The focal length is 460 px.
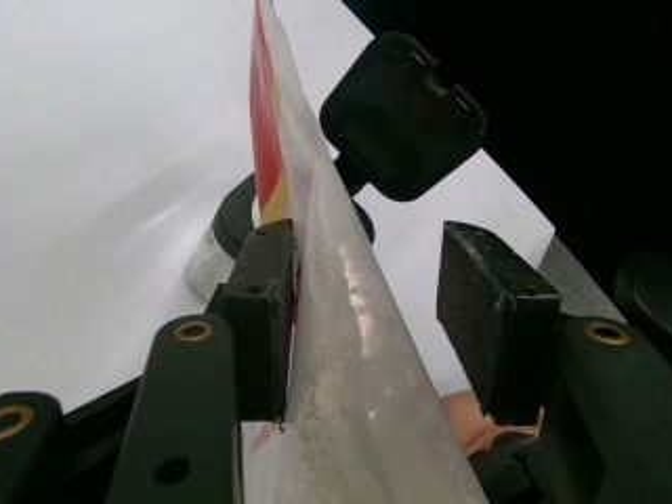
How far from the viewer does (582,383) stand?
0.067m

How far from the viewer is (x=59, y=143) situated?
0.271 metres

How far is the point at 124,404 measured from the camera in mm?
71

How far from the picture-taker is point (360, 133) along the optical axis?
242mm

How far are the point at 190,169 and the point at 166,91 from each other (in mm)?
64

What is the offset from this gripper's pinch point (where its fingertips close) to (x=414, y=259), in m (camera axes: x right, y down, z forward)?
(0.057, 0.004, 0.264)

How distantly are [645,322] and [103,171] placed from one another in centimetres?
40.7

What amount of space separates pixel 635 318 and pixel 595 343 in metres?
0.352

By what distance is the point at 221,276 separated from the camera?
9.62 inches

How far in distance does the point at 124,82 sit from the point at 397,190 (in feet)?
0.673

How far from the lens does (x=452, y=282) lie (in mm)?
105

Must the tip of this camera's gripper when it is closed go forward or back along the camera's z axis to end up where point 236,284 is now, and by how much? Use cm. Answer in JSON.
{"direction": "back", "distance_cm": 3.1}

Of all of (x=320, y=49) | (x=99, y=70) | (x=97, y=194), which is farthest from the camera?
(x=320, y=49)

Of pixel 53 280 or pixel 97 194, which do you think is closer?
pixel 53 280

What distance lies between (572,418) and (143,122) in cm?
30.8

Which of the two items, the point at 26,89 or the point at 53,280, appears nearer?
the point at 53,280

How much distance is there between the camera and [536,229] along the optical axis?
471 millimetres

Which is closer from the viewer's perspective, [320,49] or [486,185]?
[320,49]

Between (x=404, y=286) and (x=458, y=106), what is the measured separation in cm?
17.7

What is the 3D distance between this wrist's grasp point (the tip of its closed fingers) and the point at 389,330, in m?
0.030

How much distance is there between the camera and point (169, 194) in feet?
0.966

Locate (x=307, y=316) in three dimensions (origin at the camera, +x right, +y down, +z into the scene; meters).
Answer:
(-0.006, 0.013, 0.089)

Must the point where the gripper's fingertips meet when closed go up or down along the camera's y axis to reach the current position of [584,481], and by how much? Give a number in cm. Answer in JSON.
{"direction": "down", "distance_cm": 3.2}

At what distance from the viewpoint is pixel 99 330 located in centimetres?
24.4

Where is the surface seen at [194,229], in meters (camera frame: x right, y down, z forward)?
(-0.092, -0.014, 0.294)

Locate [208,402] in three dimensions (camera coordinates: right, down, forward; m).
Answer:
(-0.016, 0.019, 0.058)

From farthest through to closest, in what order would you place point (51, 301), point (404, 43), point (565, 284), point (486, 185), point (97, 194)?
point (565, 284)
point (486, 185)
point (97, 194)
point (51, 301)
point (404, 43)
